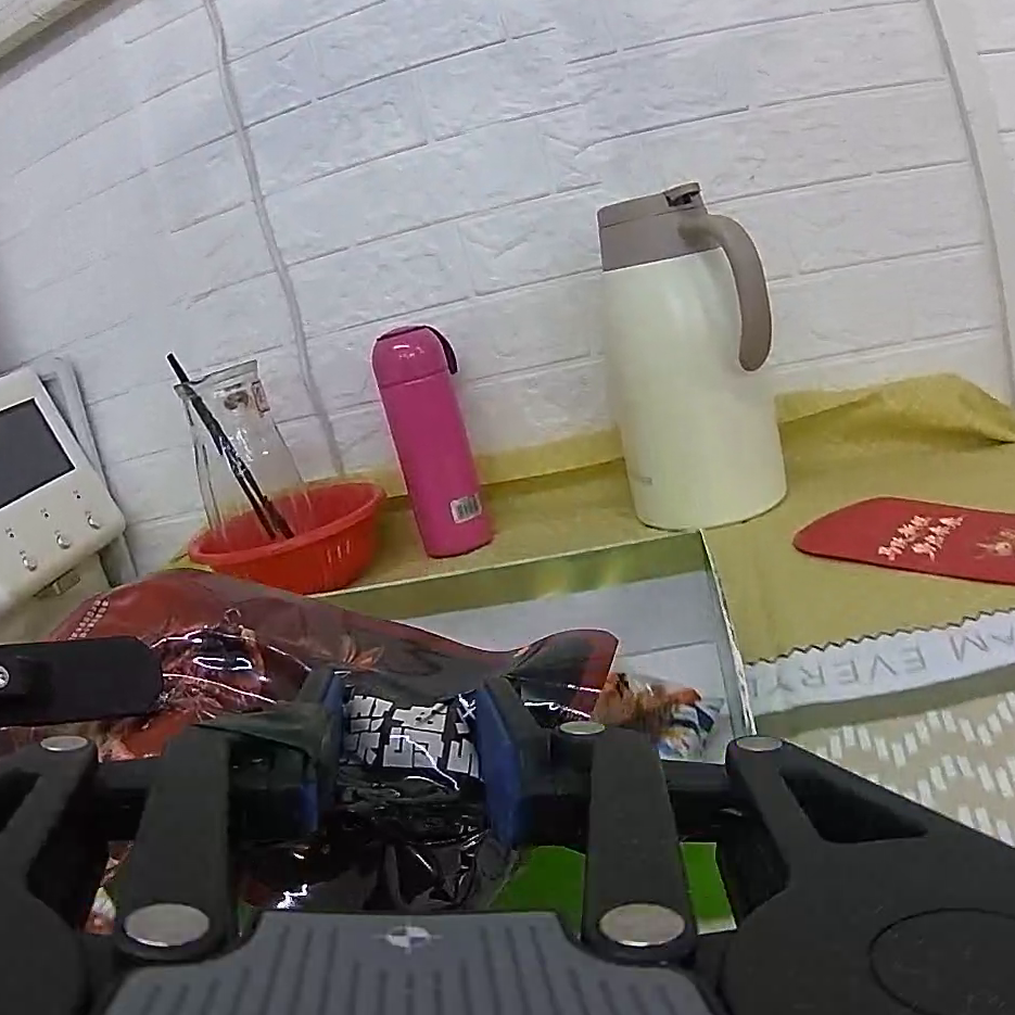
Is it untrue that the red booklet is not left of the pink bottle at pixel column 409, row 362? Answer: no
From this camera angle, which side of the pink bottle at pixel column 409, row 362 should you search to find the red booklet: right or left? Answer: right
